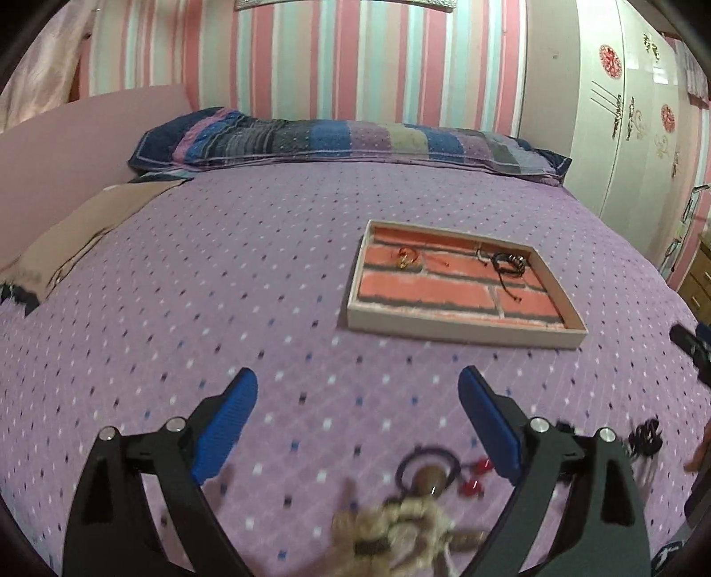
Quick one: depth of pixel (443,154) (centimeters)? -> 101.7 centimeters
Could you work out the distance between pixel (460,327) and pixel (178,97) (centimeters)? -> 201.7 centimeters
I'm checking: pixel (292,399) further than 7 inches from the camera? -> yes
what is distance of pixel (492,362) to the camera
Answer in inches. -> 10.9 inches
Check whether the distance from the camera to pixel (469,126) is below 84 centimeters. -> no
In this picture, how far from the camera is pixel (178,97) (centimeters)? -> 115.7 centimeters
